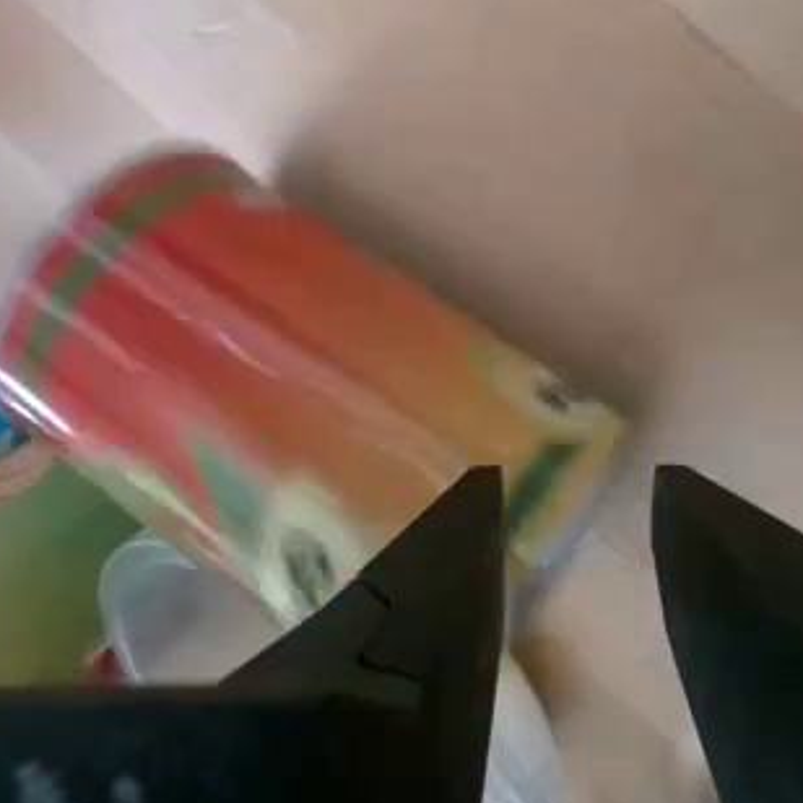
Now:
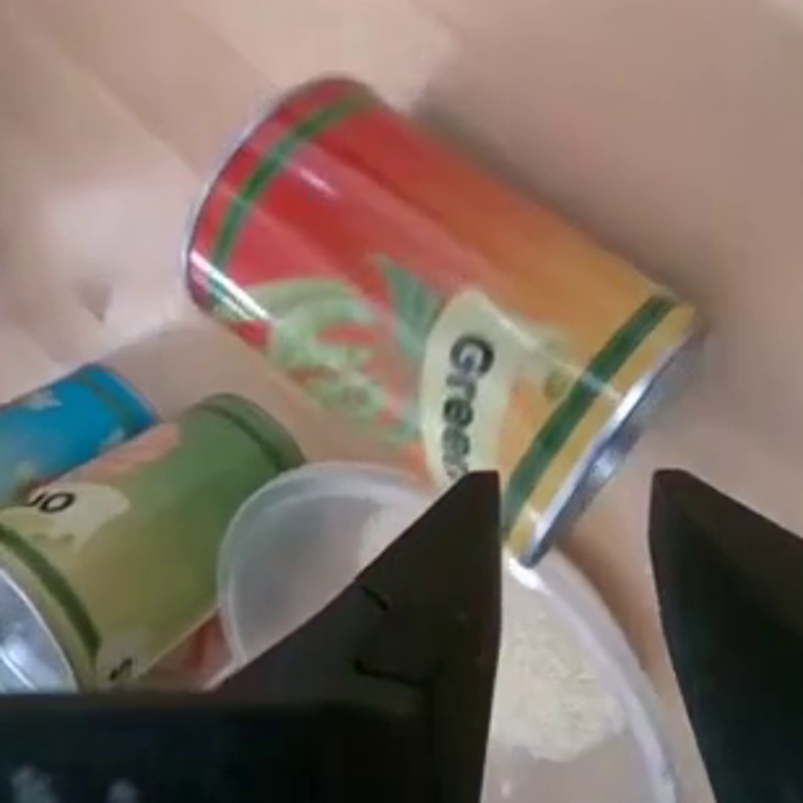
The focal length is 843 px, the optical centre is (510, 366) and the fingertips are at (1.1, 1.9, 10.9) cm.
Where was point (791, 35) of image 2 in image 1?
[721, 69]
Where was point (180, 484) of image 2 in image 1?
[52, 521]
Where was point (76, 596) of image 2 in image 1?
out of view
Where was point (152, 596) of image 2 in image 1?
[17, 659]
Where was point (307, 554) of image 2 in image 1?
[193, 625]
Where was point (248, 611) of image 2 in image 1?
[141, 651]
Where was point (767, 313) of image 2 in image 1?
[693, 409]
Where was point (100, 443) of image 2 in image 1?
out of view
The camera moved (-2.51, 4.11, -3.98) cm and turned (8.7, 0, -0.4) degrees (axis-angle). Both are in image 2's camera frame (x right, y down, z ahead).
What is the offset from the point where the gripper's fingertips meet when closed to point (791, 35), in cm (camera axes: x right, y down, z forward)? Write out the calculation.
In image 1: (721, 69)
Lens distortion: small
Corrected for the turn = (721, 69) rotated by (-8.7, 0, 0.4) degrees = (714, 208)
Parallax in y = 208 - 35 = 173 px
Pixels from centre = 208 - 366 = -158 px
Depth = (focal length * move down - pixels from centre * move ahead) / parallax = (843 * 4.11 - (-158) * (-3.98)) / 173 = (3464.73 - 628.84) / 173 = 2835.89 / 173 = 16.4 cm
Right of the camera = (x - centre x) * depth / focal length = (791 - 510) * 16.4 / 843 = 5.5 cm
Down from the camera = (y - centre y) * depth / focal length = (35 - 366) * 16.4 / 843 = -6.4 cm
Offset = (right, down, depth) - fingertips = (5.5, -6.4, 16.4) - (1.1, 1.9, 10.9) = (4.4, -8.3, 5.5) cm
Between the fingers? no
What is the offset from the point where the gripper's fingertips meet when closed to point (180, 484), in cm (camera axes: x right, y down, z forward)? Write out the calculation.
In image 1: (52, 521)
Lens distortion: small
Corrected for the turn = (52, 521) rotated by (-8.7, 0, 0.4) degrees = (32, 655)
Parallax in y = 655 - 484 = 171 px
Pixels from centre = 655 - 366 = 289 px
Depth = (focal length * move down - pixels from centre * move ahead) / parallax = (843 * 4.11 - 289 * (-3.98)) / 171 = (3464.73 - (-1150.22)) / 171 = 4614.95 / 171 = 27.0 cm
Right of the camera = (x - centre x) * depth / focal length = (180 - 510) * 27.0 / 843 = -10.6 cm
Down from the camera = (y - centre y) * depth / focal length = (484 - 366) * 27.0 / 843 = 3.8 cm
Offset = (right, down, depth) - fingertips = (-10.6, 3.8, 27.0) - (1.1, 1.9, 10.9) = (-11.7, 1.9, 16.1) cm
Between the fingers? no
